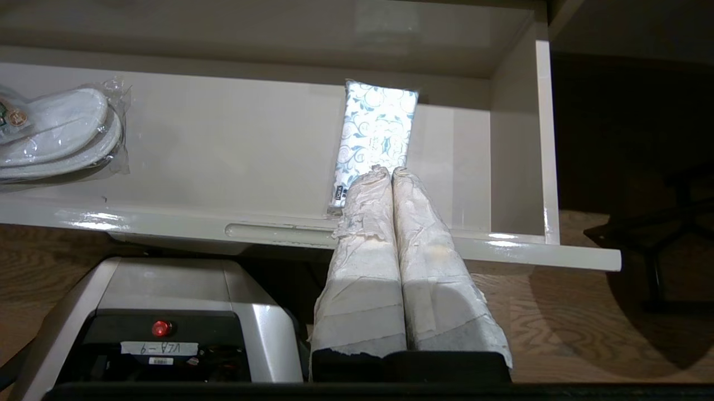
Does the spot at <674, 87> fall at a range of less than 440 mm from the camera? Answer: no
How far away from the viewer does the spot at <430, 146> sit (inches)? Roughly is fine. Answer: 21 in
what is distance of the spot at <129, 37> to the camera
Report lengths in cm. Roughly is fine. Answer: 53 cm
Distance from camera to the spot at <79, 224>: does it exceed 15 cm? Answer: yes
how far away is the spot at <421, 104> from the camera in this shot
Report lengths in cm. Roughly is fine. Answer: 56 cm
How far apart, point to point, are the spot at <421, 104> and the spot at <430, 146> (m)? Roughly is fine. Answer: 0.07 m
